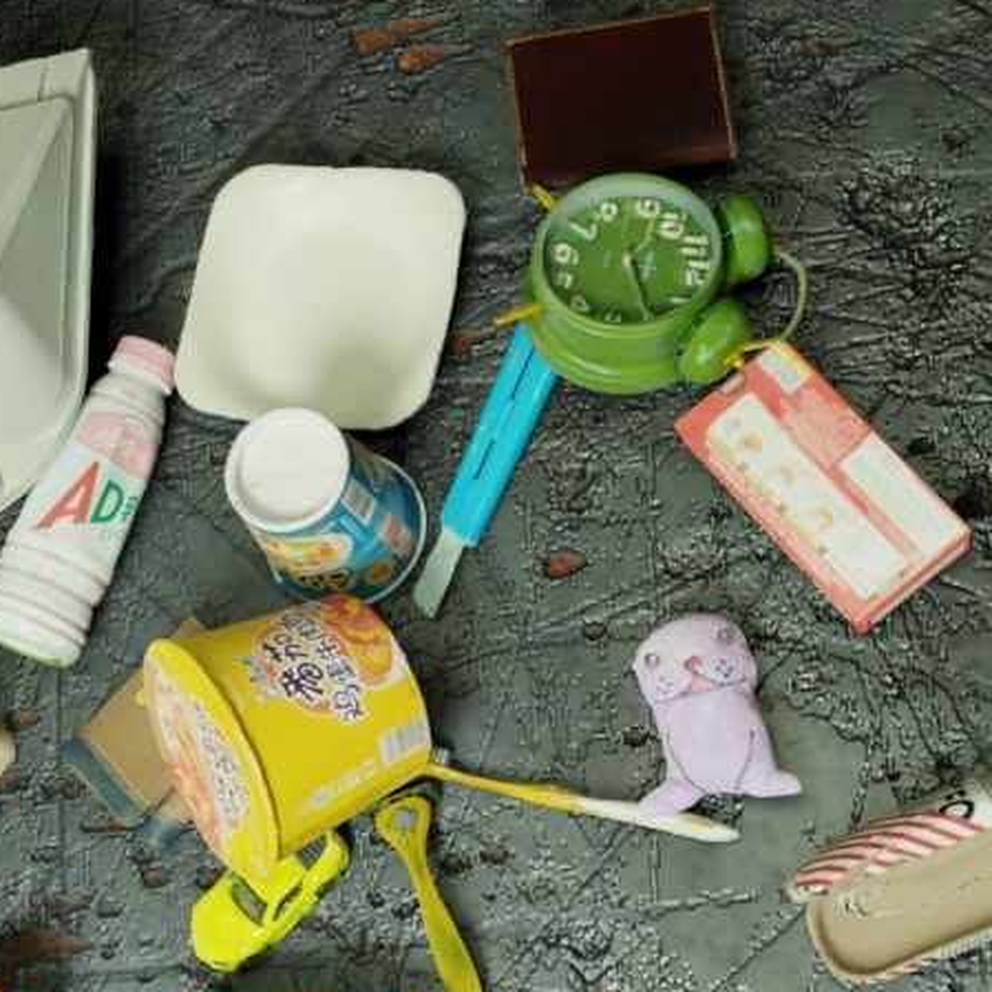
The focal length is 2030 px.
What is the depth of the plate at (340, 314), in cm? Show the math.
Edges: (188, 298), (454, 298)
True size across the line of sight ≈ 15.7 cm
Size in the image = 454 - 188 = 266 px
Depth = focal length * true size / size in the image = 2030 * 15.7 / 266 = 119.8 cm
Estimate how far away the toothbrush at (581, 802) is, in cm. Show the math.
Edges: (429, 764), (737, 838)
True size across the line of sight ≈ 17.0 cm
Size in the image = sqrt((737 - 429)^2 + (838 - 764)^2) = 317 px
Depth = focal length * true size / size in the image = 2030 * 17.0 / 317 = 108.9 cm
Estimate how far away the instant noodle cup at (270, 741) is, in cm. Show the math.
Edges: (173, 782), (412, 670)
True size across the line of sight ≈ 14.0 cm
Size in the image = sqrt((412 - 173)^2 + (782 - 670)^2) = 264 px
Depth = focal length * true size / size in the image = 2030 * 14.0 / 264 = 107.7 cm
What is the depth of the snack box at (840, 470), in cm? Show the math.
Edges: (725, 378), (919, 589)
True size across the line of sight ≈ 15.2 cm
Size in the image = sqrt((919 - 725)^2 + (589 - 378)^2) = 287 px
Depth = focal length * true size / size in the image = 2030 * 15.2 / 287 = 107.5 cm
